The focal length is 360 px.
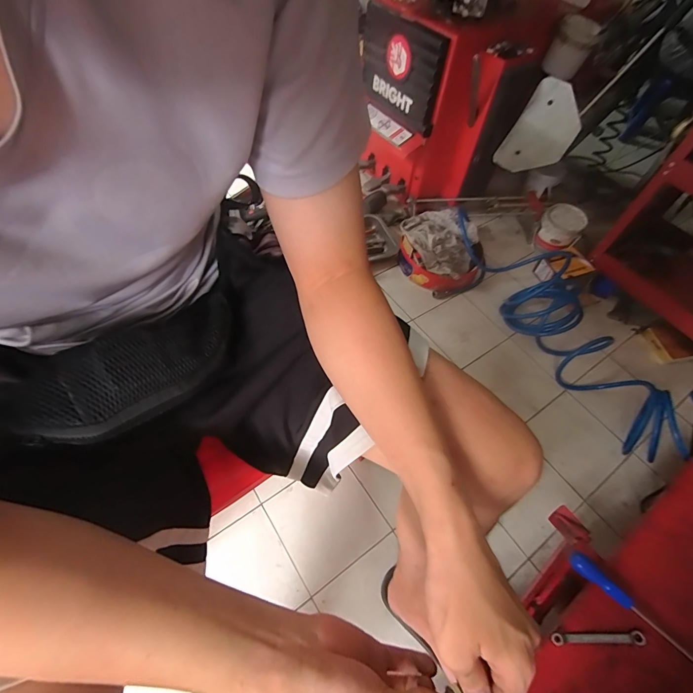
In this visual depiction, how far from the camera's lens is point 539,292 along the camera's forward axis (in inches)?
40.15

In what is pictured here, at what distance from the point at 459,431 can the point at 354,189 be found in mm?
229

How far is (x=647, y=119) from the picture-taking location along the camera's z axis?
4.741 feet

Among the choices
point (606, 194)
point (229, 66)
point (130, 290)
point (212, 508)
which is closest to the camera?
point (229, 66)

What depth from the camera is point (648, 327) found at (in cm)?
102.7

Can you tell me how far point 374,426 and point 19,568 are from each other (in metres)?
0.244

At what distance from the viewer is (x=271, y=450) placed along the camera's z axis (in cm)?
41.6

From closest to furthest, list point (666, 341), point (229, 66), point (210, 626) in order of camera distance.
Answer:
1. point (229, 66)
2. point (210, 626)
3. point (666, 341)

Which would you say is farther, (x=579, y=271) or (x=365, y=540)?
(x=579, y=271)

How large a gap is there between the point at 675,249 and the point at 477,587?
4.622ft

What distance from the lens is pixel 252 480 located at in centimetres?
44.4

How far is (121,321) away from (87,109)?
0.218 meters

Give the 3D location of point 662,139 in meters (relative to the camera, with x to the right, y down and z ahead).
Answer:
(1.206, -0.791, 1.393)

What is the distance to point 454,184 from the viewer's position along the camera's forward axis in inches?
47.53

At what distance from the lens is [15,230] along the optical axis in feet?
0.666

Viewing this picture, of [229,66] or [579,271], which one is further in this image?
[579,271]

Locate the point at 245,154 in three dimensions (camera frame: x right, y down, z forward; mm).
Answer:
(-66, -126, 239)

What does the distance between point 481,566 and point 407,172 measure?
3.867 feet

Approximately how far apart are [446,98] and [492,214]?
1.227 feet

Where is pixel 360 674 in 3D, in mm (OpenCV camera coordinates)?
(10, 223, 248)

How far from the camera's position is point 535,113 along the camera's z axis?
99.4 centimetres

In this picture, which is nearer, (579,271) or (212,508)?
(212,508)

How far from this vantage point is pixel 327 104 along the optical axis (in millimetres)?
231
